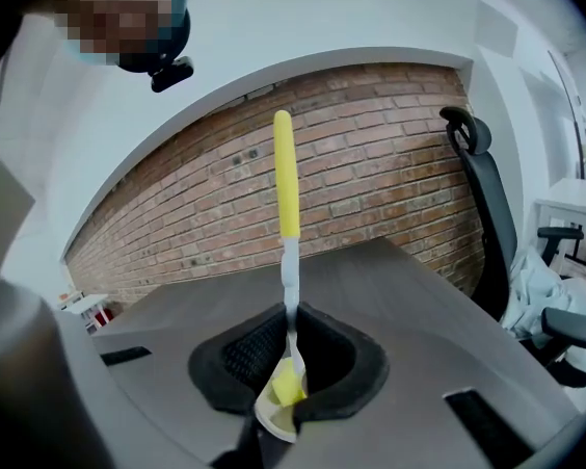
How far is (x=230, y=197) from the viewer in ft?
1.921

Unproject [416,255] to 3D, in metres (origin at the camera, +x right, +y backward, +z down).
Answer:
(0.509, -0.552, 0.093)

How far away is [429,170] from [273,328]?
72.6 centimetres

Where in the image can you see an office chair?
(483,211)

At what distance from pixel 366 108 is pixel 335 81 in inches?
6.22

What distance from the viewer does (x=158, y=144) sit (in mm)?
504

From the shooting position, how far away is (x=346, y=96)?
0.437 metres

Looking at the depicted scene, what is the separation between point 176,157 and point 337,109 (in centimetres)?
70.6

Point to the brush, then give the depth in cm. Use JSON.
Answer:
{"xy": [287, 272], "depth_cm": 10.0}

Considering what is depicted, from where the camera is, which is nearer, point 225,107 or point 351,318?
point 351,318

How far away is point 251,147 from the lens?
0.529 metres

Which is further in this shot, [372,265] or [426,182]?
[426,182]

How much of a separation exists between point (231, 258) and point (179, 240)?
29.4 centimetres

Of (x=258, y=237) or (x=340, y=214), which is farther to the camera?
(x=258, y=237)

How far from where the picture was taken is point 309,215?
22.32 inches

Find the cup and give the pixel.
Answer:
[272, 414]

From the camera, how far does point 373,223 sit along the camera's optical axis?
0.544 m

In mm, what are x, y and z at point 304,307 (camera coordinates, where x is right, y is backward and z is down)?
(8, -99, 48)

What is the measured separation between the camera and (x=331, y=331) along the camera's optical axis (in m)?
0.073

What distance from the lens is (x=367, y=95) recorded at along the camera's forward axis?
0.425 metres
